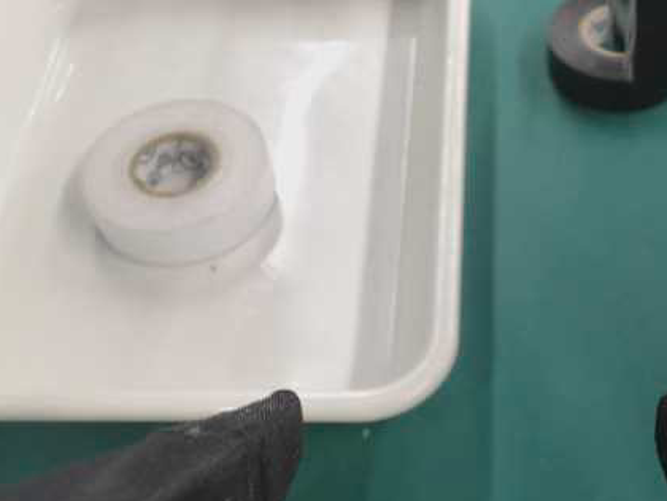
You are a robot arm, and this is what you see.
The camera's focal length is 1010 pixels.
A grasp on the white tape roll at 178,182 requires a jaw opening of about 3 inches.
